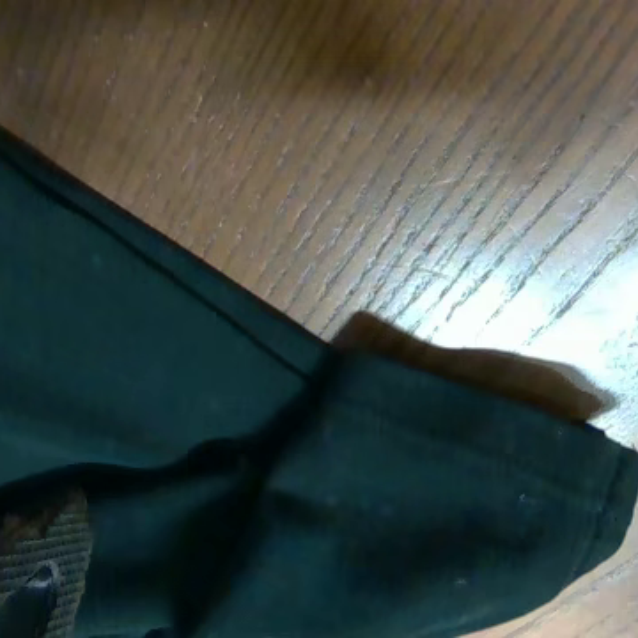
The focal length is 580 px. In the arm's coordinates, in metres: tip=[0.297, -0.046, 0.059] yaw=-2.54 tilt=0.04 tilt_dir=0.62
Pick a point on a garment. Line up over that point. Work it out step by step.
Garment: pixel (334, 497)
Where the gripper would land: (379, 331)
Error right in the picture ≈ -0.012 m
Error up in the picture ≈ -0.044 m
Picture right, in the arm's axes = (cos(yaw), sin(yaw)) = (cos(-2.54), sin(-2.54)) = (-0.824, -0.566)
Picture up, in the arm's axes = (-sin(yaw), cos(yaw)) = (0.566, -0.824)
Move = error right * picture right + error up * picture up = -0.012 * (-0.824, -0.566) + (-0.044) * (0.566, -0.824) = (-0.015, 0.043) m
New position = tip + move = (0.297, -0.046) + (-0.015, 0.043) = (0.282, -0.003) m
Length of the move = sqrt((-0.015)^2 + 0.043^2) = 0.046 m
Lined up before moving (within 0.02 m)? 0.046 >= 0.02, so no
